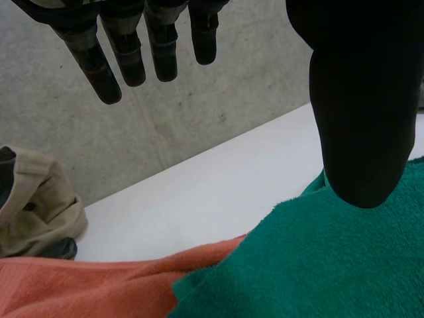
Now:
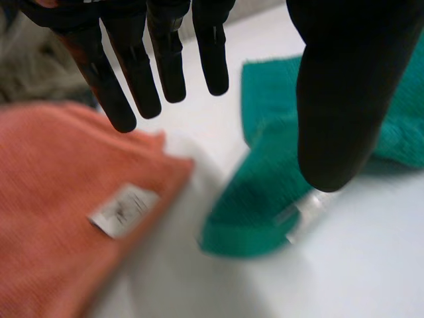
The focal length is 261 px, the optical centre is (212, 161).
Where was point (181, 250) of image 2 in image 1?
out of view
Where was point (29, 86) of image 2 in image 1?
[6, 247]
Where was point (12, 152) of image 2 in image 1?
out of view
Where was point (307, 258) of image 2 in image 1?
out of view
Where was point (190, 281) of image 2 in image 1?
out of view
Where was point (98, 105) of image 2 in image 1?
[75, 255]
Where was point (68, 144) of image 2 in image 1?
out of view
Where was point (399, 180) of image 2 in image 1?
out of view
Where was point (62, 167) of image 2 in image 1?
out of view
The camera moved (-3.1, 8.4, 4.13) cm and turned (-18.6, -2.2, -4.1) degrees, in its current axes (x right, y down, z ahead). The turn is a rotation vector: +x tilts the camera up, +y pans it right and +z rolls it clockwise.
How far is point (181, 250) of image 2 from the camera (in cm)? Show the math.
Match in image 1: out of view, so can't triangulate
Depth by eye ≈ 17.8 cm
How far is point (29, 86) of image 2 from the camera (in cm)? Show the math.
Match in image 1: (6, 247)
Lens distortion: small
Corrected for the turn = (6, 247) rotated by (18.6, 2.2, 4.1) degrees = (28, 145)
Shift in y = 145 − 86 = 59 px
Pixels from centre = 145 − 161 = -16 px
Depth = (focal length × move down − pixels from centre × move ahead) ÷ shift = (261 × 8.4 − (-16) × 4.13) ÷ 59 = (2192.4 − (-66.08)) ÷ 59 = 2258.48 ÷ 59 = 38.3 cm
